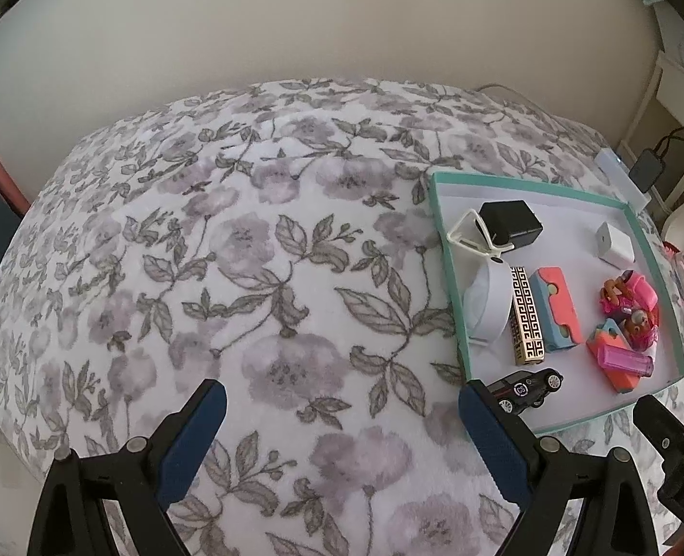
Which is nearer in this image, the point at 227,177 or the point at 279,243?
the point at 279,243

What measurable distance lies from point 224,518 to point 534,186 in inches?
16.33

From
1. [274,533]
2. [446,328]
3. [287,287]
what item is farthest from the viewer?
[287,287]

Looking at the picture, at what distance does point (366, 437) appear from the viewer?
0.595ft

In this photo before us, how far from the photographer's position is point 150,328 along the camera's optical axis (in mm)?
229

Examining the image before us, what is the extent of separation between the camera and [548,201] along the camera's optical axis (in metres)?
0.27

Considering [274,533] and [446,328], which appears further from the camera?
[446,328]

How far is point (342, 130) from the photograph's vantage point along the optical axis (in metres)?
0.34

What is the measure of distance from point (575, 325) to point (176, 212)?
1.358 feet

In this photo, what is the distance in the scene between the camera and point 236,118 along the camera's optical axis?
39.7 cm

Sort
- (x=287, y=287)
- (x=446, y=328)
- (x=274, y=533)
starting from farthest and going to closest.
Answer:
(x=287, y=287) > (x=446, y=328) > (x=274, y=533)

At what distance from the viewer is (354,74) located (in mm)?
449

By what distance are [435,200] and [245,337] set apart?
20.1 centimetres

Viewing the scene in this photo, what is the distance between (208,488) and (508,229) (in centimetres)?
31.5

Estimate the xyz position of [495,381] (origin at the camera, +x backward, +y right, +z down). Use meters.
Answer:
(-0.174, 0.105, 0.069)

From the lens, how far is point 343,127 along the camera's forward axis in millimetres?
344

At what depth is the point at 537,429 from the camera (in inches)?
6.55

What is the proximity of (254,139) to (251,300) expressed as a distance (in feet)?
0.79

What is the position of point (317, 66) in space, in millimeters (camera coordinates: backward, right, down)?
(-446, -43, -393)

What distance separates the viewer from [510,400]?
155mm

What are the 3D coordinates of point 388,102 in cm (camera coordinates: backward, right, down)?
(-38.7, 6.9, -26.4)

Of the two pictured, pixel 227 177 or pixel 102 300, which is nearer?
pixel 102 300

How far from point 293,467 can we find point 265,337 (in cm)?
10.0
